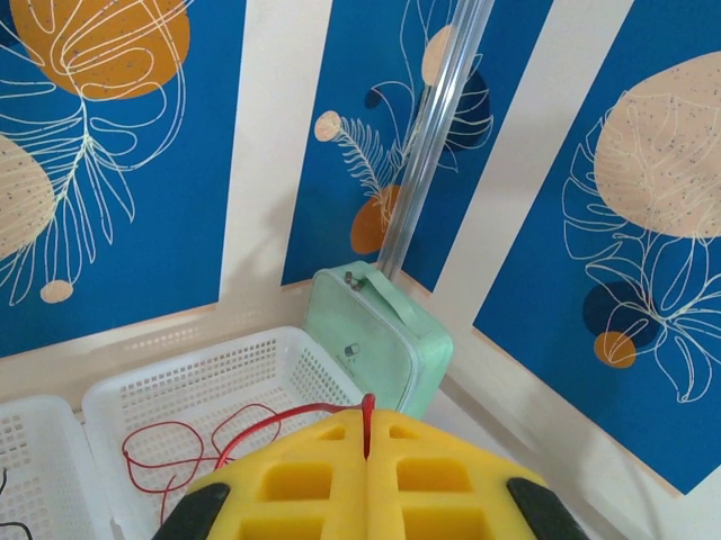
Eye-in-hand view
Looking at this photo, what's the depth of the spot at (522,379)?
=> 32.4 in
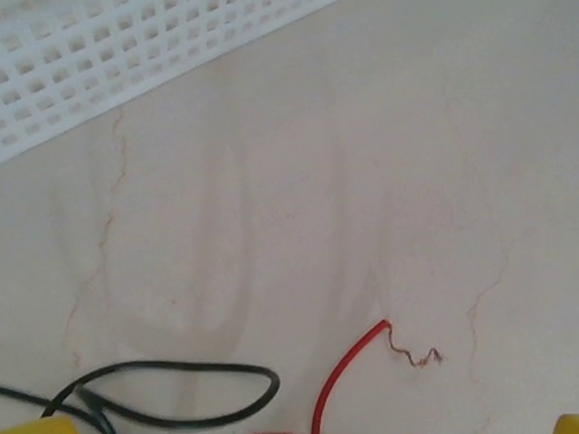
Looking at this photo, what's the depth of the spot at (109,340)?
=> 8.4 in
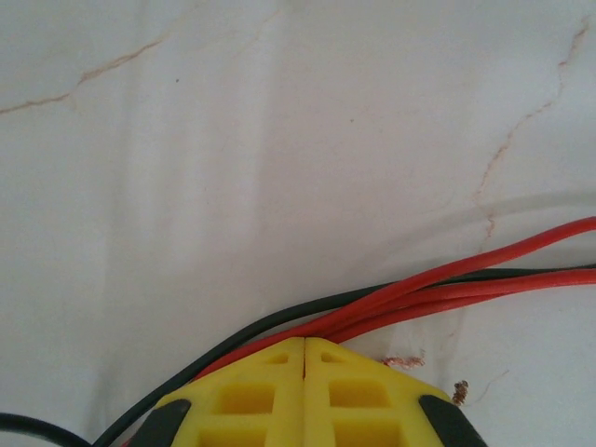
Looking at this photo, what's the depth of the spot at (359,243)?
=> 3.9 in
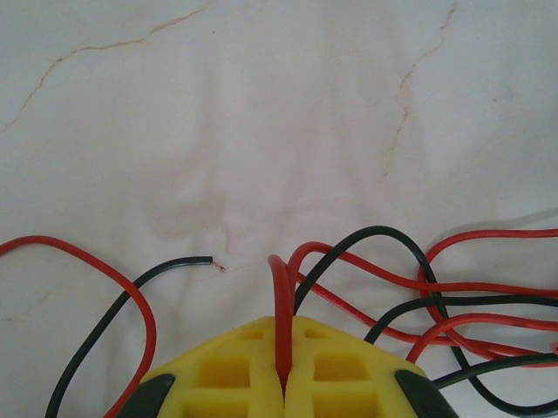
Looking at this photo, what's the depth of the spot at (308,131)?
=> 5.9 in
